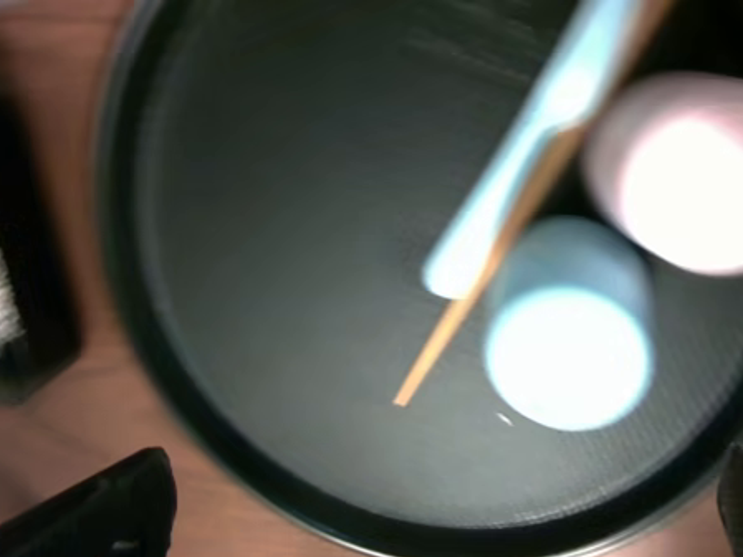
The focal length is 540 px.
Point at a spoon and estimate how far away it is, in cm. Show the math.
Pixel: (527, 133)
Opposite edges: (483, 171), (536, 205)
Span in the image = sqrt((536 - 483)**2 + (205 - 171)**2) = 63 px
True span ~ 3.0 cm
Depth = focal length * true span / span in the image = 540 * 3.0 / 63 = 25.7 cm
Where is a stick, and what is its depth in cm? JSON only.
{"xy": [447, 328], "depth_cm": 28.5}
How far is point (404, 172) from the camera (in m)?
0.27
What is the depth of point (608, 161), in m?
0.20
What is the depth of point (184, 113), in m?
0.28
